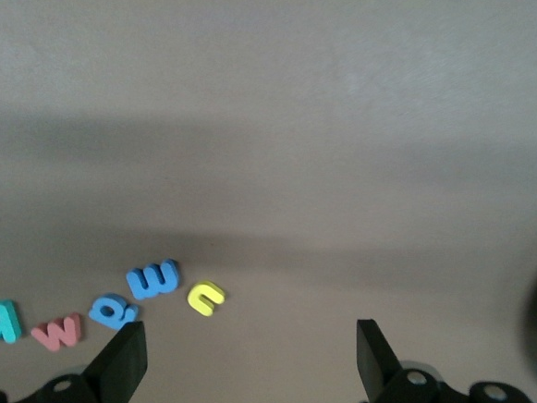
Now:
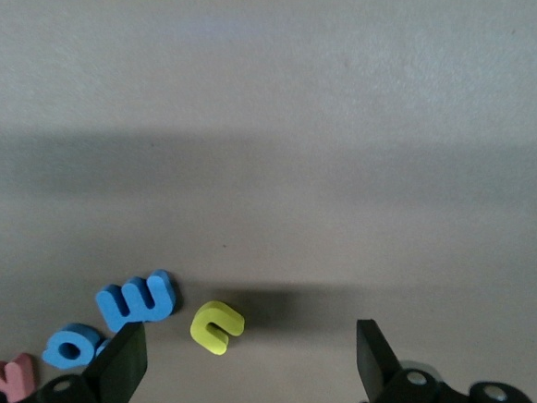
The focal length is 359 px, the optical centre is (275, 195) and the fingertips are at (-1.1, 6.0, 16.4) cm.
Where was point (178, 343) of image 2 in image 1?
[180, 307]
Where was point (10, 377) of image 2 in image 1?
[67, 328]
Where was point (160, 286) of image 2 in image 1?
[169, 270]
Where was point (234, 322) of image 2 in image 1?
[217, 294]
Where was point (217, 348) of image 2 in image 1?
[206, 312]
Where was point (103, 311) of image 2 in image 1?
[130, 285]
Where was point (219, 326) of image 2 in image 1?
[207, 297]
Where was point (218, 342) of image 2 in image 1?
[207, 307]
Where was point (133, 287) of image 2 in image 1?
[151, 270]
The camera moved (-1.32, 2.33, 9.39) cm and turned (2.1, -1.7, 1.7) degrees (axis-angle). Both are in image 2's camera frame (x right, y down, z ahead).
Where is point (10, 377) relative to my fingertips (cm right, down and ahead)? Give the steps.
Same point in image 1: (67, 328)
Lens distortion: small
With the camera's turn undone = (67, 328) rotated by (-2.1, 1.7, -1.7) degrees = (82, 347)
Disparity in x = 82 − 10 = 72 px
Pixels from centre = 82 − 275 = -193 px
Depth = (focal length × move right − pixels from centre × move ahead) / disparity = (359 × (-1.32) − (-193) × 9.39) / 72 = (-473.88 − (-1812.27)) / 72 = 1338.39 / 72 = 18.6 cm
Right of the camera ≈ -13.9 cm
Down from the camera ≈ 9.5 cm
Offset = (right, down, depth) − fingertips = (-13.9, 9.5, 18.6) − (-1.1, 6.0, 16.4) = (-12.8, 3.5, 2.2) cm
Between the fingers? no
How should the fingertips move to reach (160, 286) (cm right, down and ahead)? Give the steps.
Same point in image 1: (169, 270)
Lens distortion: small
With the camera's turn undone = (169, 270) rotated by (-2.1, 1.7, -1.7) degrees = (182, 286)
Disparity in x = 182 − 160 = 22 px
Pixels from centre = 182 − 275 = -93 px
Depth = (focal length × move right − pixels from centre × move ahead) / disparity = (359 × (-1.32) − (-93) × 9.39) / 22 = (-473.88 − (-873.27)) / 22 = 399.39 / 22 = 18.2 cm
Right of the camera = (x − centre x) × depth / focal length = (160 − 275) × 18.2 / 359 = -5.8 cm
Down from the camera = (y − centre y) × depth / focal length = (286 − 195) × 18.2 / 359 = 4.6 cm
Offset = (right, down, depth) − fingertips = (-5.8, 4.6, 18.2) − (-1.1, 6.0, 16.4) = (-4.7, -1.4, 1.8) cm
Between the fingers? no
